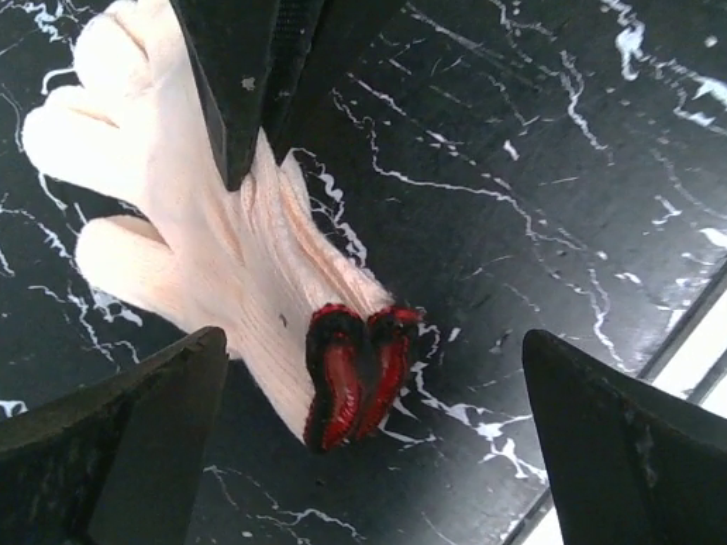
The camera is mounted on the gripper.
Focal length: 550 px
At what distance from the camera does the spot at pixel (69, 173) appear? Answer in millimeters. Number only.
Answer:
249
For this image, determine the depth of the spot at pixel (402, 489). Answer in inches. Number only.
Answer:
8.7
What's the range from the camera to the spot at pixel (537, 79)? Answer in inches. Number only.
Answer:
8.7
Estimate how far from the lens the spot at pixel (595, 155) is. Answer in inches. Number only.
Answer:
8.5
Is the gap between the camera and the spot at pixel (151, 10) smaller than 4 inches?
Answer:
no
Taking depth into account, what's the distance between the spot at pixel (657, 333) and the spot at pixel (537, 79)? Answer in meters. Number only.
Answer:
0.111
